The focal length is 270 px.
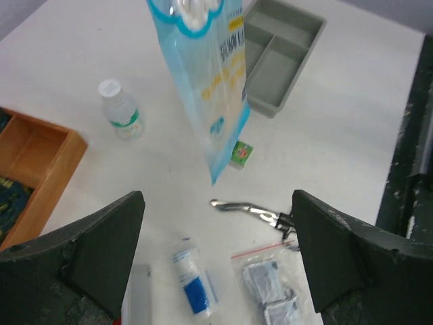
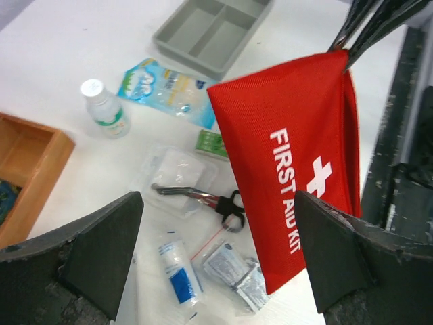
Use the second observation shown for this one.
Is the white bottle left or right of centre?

Left.

